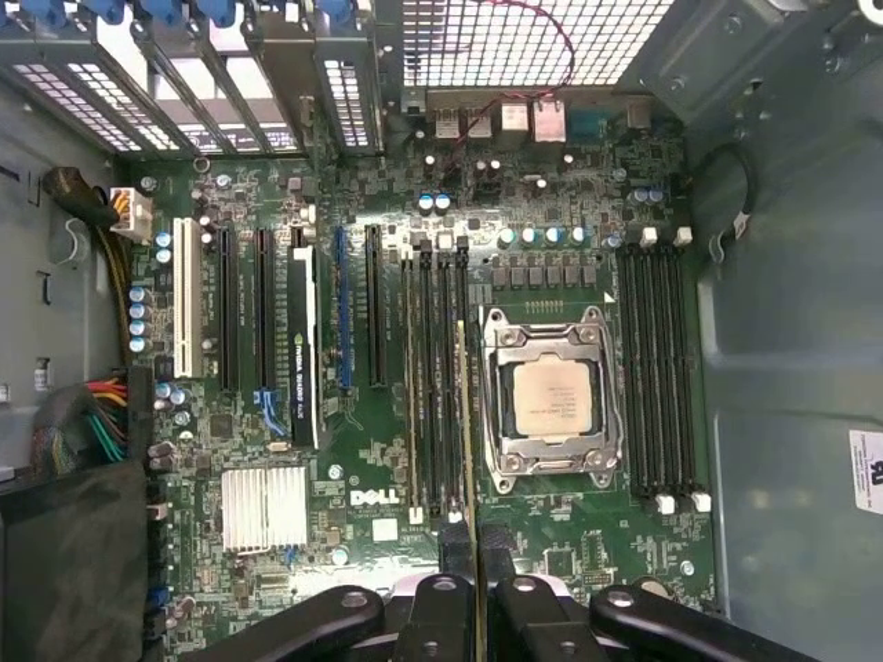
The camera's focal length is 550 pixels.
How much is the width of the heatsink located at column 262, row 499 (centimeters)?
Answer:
4.3
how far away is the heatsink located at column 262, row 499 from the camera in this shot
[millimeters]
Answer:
289
